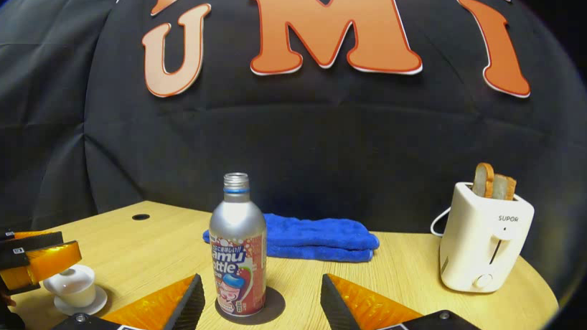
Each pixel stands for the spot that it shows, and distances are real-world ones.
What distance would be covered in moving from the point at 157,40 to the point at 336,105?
0.58 metres

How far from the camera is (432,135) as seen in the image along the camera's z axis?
1.284ft

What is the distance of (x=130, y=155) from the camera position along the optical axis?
2.068 ft

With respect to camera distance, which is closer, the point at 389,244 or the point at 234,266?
the point at 234,266

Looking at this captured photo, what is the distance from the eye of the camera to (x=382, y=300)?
9.9 cm

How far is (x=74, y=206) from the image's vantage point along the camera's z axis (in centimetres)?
57.8

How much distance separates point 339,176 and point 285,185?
12.5cm

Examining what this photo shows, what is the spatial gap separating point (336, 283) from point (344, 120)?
1.189ft

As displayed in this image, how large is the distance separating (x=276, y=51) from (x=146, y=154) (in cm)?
51.7

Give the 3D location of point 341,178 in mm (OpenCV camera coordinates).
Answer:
(100, 30, 471)

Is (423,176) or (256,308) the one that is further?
(423,176)

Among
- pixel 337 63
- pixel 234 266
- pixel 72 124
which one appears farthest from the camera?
pixel 72 124

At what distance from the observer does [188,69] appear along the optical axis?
0.50 metres

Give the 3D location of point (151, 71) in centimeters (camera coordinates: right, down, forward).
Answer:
(-40.9, -33.2, 53.9)

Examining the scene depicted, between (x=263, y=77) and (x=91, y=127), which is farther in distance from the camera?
(x=91, y=127)

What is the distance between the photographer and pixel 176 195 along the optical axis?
0.62 metres

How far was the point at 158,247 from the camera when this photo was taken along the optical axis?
0.40 metres

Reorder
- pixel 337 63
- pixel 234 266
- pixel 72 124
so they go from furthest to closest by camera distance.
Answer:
pixel 72 124 → pixel 337 63 → pixel 234 266

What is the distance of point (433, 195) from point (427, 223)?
0.273 feet

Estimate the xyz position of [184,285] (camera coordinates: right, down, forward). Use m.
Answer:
(-0.063, 0.082, 0.110)

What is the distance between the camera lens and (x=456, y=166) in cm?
39.3

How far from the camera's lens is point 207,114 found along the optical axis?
0.51 metres

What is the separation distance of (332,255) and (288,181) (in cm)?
20.6
